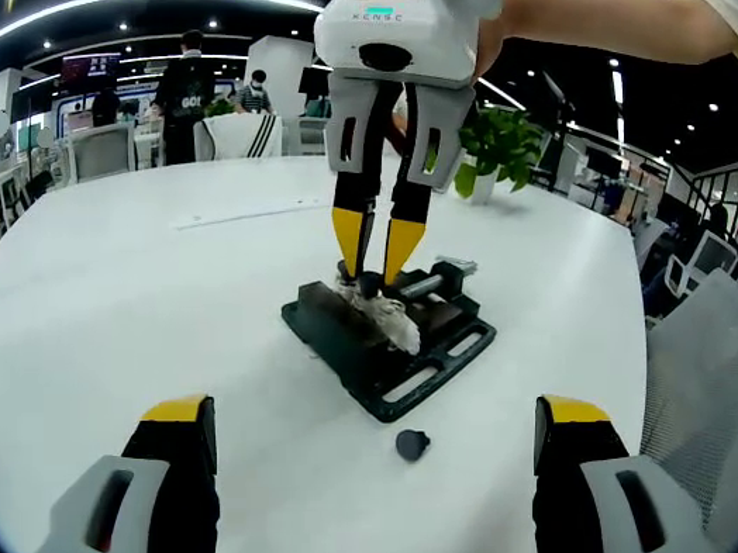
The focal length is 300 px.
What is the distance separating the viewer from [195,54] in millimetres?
1453

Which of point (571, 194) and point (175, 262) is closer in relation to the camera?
point (175, 262)

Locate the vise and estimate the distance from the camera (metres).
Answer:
(388,339), 0.176 metres

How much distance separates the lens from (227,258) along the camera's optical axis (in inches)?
12.70

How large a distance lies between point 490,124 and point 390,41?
707mm

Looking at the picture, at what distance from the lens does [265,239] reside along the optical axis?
381mm

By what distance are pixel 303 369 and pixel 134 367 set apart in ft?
0.43

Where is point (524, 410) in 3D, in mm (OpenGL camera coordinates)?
(116, -101, -186)

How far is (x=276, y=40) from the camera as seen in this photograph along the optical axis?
392.0 centimetres

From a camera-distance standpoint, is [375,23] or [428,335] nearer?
[375,23]

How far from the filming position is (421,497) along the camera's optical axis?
0.415 ft

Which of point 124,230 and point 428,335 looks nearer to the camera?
point 428,335

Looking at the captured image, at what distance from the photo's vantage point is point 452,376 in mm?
212

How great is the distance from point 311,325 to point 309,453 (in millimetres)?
92

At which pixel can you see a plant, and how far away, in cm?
(507, 144), 64.9 cm

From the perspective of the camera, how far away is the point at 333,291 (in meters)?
0.21

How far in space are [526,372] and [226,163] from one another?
0.97 m

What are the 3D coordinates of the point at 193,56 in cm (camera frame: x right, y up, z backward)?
(-129.1, 161.0, -145.6)

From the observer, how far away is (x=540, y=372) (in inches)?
8.79
